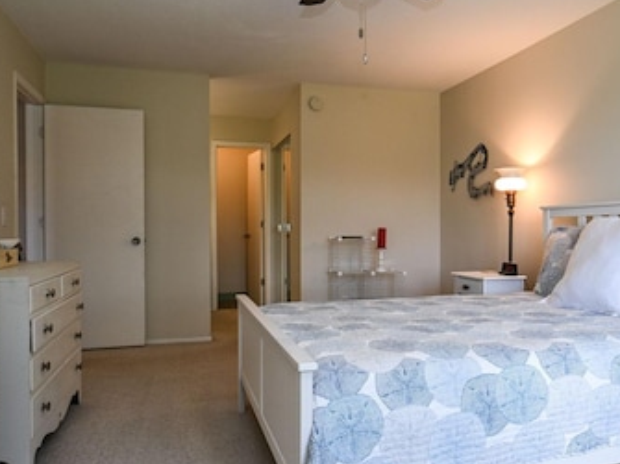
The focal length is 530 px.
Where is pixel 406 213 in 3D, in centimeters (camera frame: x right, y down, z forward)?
(99, -19, 532)

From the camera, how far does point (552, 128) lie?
3642mm

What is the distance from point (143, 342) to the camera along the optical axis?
4.74 metres

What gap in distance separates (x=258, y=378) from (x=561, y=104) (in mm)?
2741

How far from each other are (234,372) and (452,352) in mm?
2485

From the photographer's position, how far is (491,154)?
441cm

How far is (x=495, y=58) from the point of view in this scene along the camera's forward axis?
13.6 ft

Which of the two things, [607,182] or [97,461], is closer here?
[97,461]

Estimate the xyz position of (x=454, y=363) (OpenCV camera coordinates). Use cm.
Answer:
(48, 43, 170)

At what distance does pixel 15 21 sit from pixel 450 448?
3740 millimetres

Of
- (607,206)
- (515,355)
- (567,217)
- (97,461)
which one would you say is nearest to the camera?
(515,355)

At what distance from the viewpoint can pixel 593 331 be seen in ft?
6.47

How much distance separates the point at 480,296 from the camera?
311 cm

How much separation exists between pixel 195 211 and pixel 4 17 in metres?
2.03

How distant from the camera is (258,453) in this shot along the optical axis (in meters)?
2.53

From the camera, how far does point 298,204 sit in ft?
16.8

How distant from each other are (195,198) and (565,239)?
317 cm

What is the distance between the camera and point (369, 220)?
5.24 meters

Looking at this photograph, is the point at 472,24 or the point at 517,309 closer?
the point at 517,309

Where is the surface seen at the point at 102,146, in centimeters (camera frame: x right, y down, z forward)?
(-171, -71, 458)

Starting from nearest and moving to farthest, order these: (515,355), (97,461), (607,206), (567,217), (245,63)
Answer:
(515,355), (97,461), (607,206), (567,217), (245,63)

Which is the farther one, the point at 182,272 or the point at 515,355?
the point at 182,272

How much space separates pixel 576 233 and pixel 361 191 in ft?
8.02
